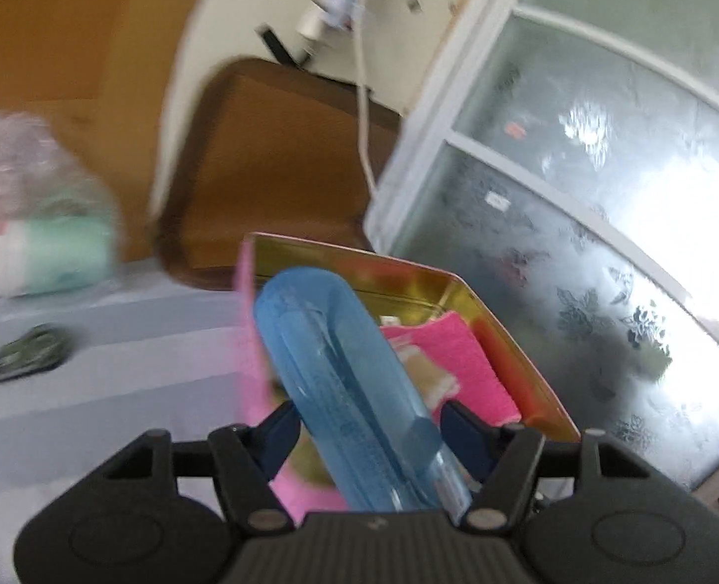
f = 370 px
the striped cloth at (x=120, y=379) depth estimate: 245 millimeters
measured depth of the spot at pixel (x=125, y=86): 296 millimeters
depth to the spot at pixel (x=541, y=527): 51 millimeters
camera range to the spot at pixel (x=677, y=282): 344 millimeters
